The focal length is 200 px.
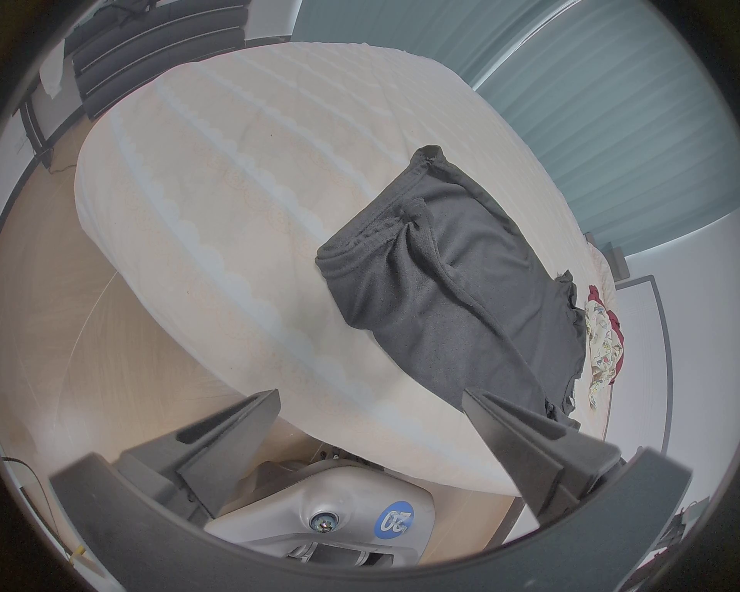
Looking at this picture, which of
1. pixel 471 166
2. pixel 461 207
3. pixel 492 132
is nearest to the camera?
pixel 461 207

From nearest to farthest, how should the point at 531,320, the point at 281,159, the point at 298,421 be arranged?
the point at 298,421 < the point at 281,159 < the point at 531,320

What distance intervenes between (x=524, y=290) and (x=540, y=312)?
0.210ft

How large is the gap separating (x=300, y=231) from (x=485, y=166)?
0.414 metres

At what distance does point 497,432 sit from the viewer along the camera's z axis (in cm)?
6.1

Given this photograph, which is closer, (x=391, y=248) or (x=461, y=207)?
(x=391, y=248)

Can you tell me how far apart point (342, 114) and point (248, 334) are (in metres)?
0.281

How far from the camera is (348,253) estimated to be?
151 mm

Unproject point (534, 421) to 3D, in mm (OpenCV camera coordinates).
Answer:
(57, 44, 50)

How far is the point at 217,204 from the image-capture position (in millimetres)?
123

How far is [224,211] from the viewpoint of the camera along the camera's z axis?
125 millimetres

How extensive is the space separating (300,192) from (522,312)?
0.325 m

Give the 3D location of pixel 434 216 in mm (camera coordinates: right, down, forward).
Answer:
(73, -89, 211)

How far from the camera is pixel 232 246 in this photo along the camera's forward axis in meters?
0.124

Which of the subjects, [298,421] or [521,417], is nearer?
[521,417]

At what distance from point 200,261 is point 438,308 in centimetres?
19.4

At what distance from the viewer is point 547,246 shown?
0.392 metres

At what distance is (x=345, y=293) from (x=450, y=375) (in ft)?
0.393

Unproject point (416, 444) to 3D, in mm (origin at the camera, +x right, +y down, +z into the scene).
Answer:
(42, 131, 151)

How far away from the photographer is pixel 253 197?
0.136 meters

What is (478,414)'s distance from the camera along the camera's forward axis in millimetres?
75

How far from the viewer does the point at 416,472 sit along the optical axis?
15.6 centimetres

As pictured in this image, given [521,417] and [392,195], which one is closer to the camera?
[521,417]
